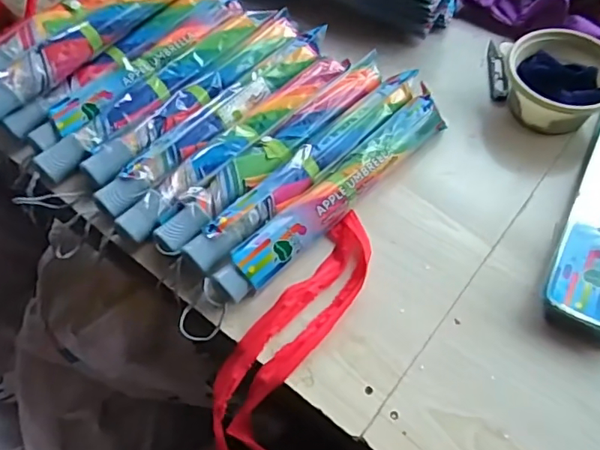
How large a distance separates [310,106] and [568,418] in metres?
0.431

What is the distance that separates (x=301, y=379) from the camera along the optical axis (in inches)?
19.56

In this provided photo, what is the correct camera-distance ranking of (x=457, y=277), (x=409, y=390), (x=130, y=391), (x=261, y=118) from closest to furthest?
(x=409, y=390) < (x=457, y=277) < (x=261, y=118) < (x=130, y=391)

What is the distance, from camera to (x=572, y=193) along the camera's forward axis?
57.4 cm

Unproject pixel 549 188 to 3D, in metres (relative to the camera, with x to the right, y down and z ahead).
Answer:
(0.288, -0.042, 0.583)

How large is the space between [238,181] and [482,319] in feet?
0.968

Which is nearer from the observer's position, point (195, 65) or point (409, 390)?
point (409, 390)

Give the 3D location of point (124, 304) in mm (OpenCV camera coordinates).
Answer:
(-265, 120, 796)

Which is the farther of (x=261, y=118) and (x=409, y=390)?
(x=261, y=118)

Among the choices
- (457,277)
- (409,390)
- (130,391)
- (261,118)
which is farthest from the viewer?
(130,391)

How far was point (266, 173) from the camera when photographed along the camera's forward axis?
57.8cm

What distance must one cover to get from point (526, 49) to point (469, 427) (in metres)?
0.466

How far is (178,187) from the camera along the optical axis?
57.6 cm

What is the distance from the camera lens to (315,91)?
2.083ft

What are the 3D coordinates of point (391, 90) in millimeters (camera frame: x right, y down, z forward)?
(109, -161, 614)

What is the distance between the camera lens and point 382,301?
1.731 feet

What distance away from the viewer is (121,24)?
68.6 cm

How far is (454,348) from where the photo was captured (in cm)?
50.2

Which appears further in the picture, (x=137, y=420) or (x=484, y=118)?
(x=137, y=420)

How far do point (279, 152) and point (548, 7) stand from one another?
1.350 ft

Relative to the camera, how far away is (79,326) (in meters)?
0.822

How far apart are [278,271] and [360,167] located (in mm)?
147

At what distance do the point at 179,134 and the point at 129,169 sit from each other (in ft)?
0.233
